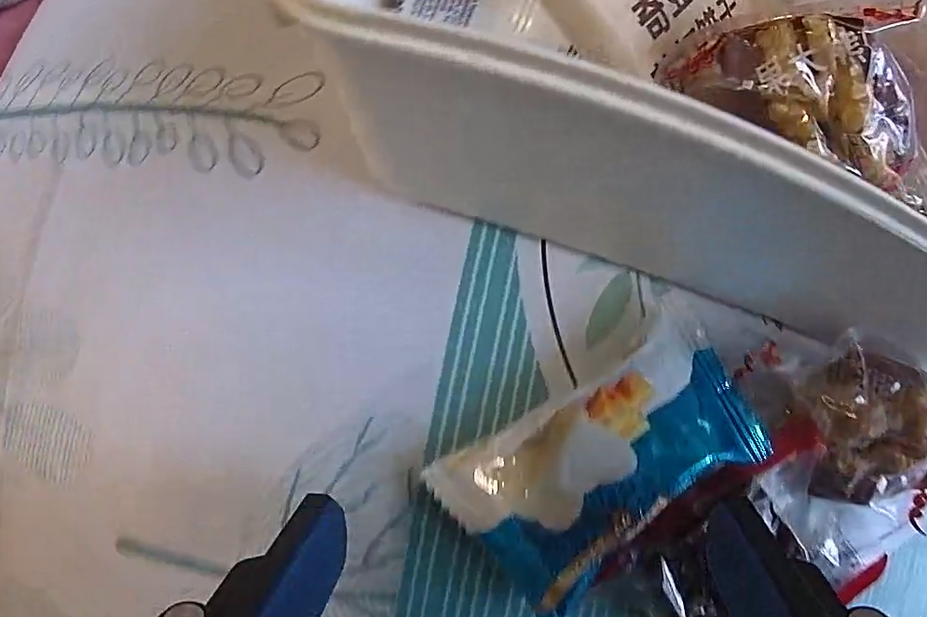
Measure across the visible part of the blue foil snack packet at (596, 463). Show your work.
True span ≈ 7.2 cm
Edge pixels: (487, 547), (722, 368)
Span in the image = √((722 − 487)² + (547 − 368)²) = 295 px
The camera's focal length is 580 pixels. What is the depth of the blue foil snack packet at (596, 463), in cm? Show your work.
Depth = focal length × true span ÷ span in the image = 580 × 7.2 ÷ 295 = 14.2 cm
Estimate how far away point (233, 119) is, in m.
0.147
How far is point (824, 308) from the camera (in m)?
0.133
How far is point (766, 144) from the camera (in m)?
0.073
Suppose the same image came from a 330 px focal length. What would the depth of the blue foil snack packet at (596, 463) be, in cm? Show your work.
Depth = focal length × true span ÷ span in the image = 330 × 7.2 ÷ 295 = 8.1 cm
